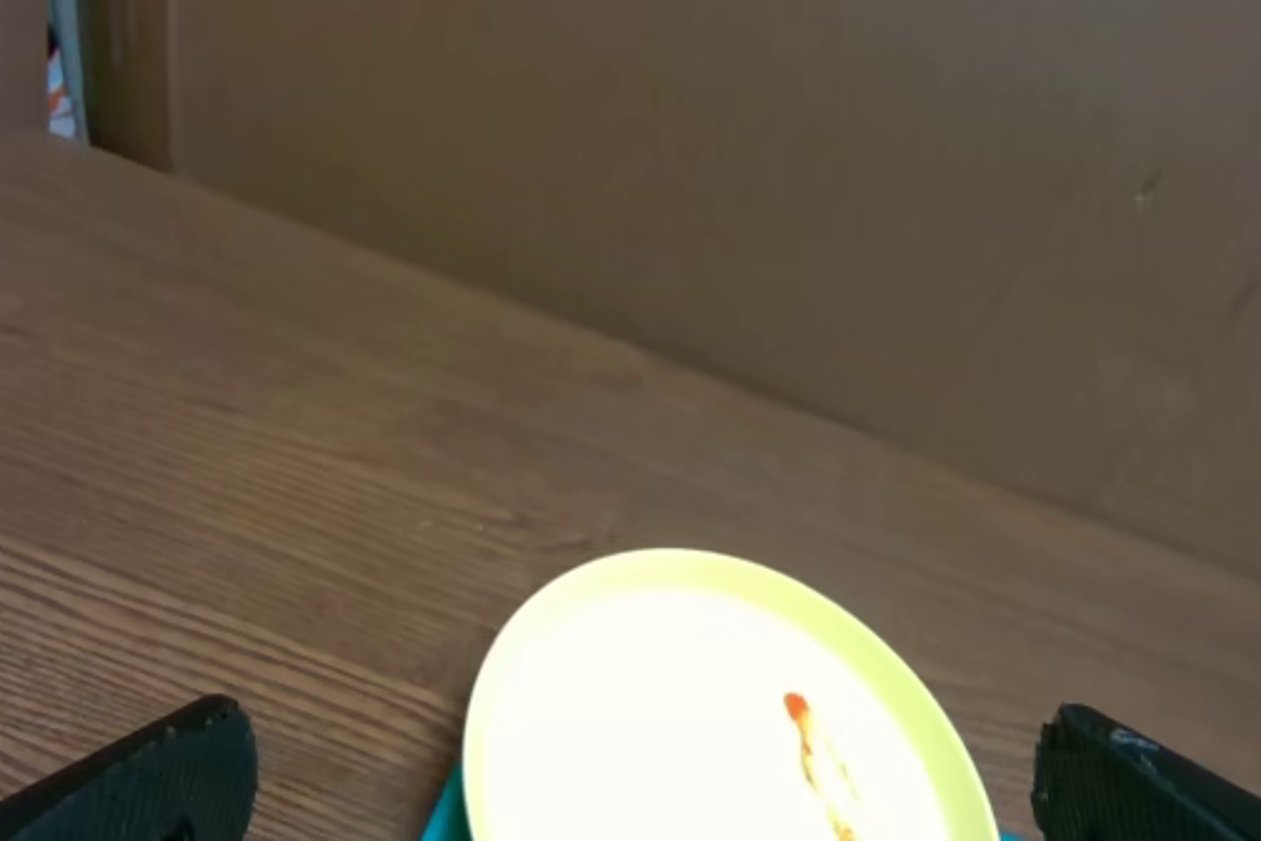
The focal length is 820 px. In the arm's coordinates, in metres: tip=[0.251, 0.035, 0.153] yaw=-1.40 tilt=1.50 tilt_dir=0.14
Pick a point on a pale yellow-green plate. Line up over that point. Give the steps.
Pale yellow-green plate: at (646, 797)
Where the gripper would land: below the picture
Gap right in the picture ≈ 0.054 m
Gap up in the picture ≈ 0.113 m
Picture right, in the arm's axes = (cos(yaw), sin(yaw)) = (cos(-1.40), sin(-1.40)) = (0.170, -0.985)
Picture up, in the arm's axes = (-sin(yaw), cos(yaw)) = (0.985, 0.170)
Move = gap right × picture right + gap up × picture up = 0.054 × (0.170, -0.985) + 0.113 × (0.985, 0.170) = (0.120, -0.034) m
Target = tip + move = (0.251, 0.035) + (0.120, -0.034) = (0.371, 0.001) m
Distance to move = √(0.120² + (-0.034)²) = 0.125 m
Lined up already (within 0.02 m)? 0.125 ≥ 0.02, so no
